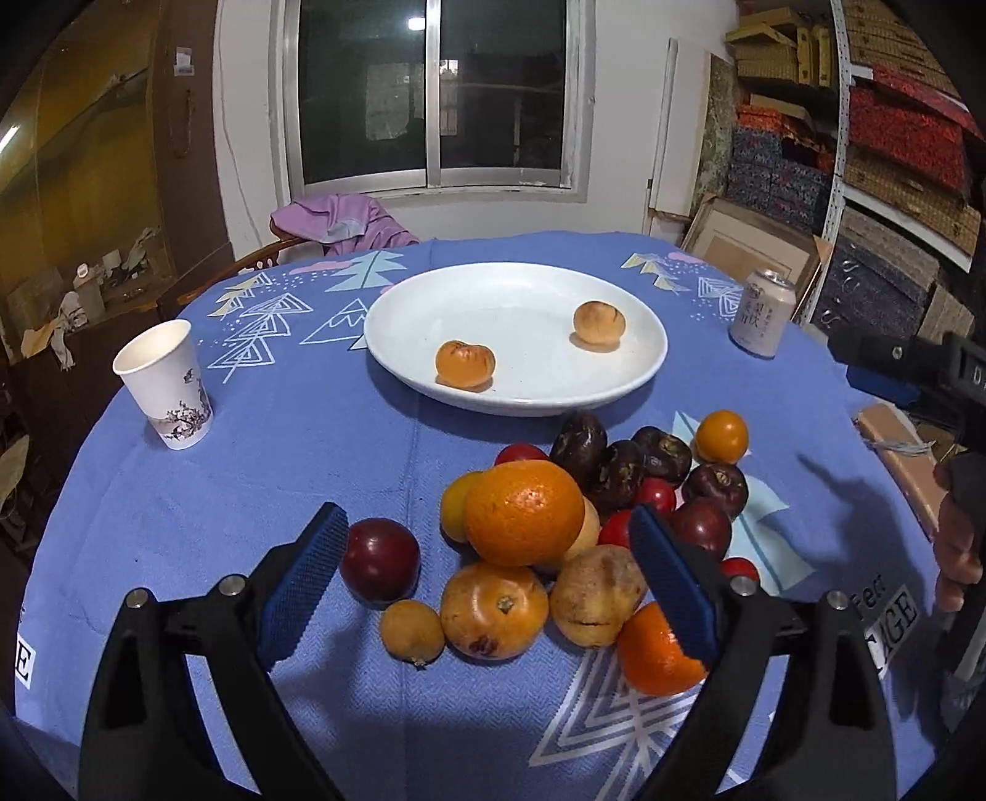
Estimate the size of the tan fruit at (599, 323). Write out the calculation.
Physical span ≈ 3.8 cm
Edges: (599, 301), (599, 345)
Span in the image = 345 - 301 = 44 px
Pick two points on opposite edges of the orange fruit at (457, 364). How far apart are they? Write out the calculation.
Physical span ≈ 4.1 cm
Edges: (435, 360), (494, 372)
Span in the image = √((494 - 435)² + (372 - 360)²) = 60 px
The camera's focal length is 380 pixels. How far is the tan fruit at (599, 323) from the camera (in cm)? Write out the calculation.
Distance from the camera = focal length · physical span / span in the image = 380 · 3.8 / 44 = 32.8 cm
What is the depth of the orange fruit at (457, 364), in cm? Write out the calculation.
Distance from the camera = focal length · physical span / span in the image = 380 · 4.1 / 60 = 26.0 cm
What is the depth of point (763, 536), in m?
0.18
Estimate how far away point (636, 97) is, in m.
1.02
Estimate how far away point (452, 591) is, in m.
0.14
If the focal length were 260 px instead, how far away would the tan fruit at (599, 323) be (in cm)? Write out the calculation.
Distance from the camera = focal length · physical span / span in the image = 260 · 3.8 / 44 = 22.5 cm
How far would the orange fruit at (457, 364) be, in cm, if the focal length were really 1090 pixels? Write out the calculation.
Distance from the camera = focal length · physical span / span in the image = 1090 · 4.1 / 60 = 74.5 cm
